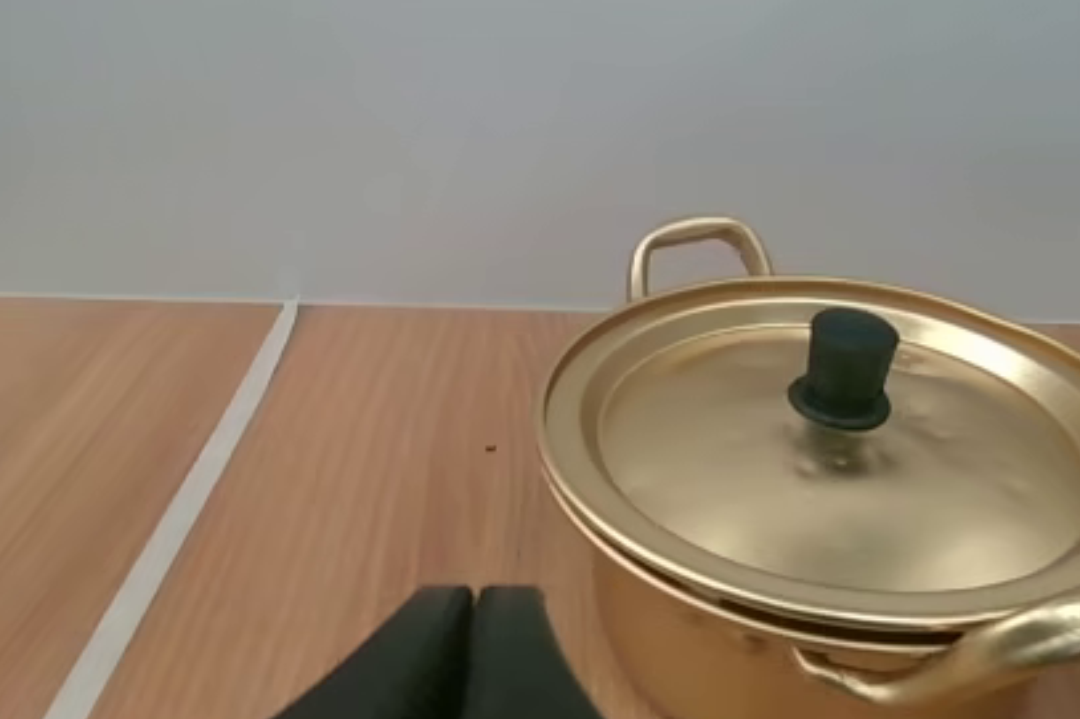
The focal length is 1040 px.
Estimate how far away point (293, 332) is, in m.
0.475
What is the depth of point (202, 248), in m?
0.487
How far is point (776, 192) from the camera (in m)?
0.464
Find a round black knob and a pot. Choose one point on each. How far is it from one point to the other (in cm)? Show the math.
Round black knob: at (855, 343), depth ≈ 26.6 cm
Pot: at (863, 508), depth ≈ 25.0 cm
Difference across the image ≈ 4.0 cm
Depth difference = 26.6 - 25.0 = 1.6 cm
Distance = sqrt(difference across the image^2 + depth difference^2) = sqrt(4.0^2 + 1.6^2) = 4.3 cm
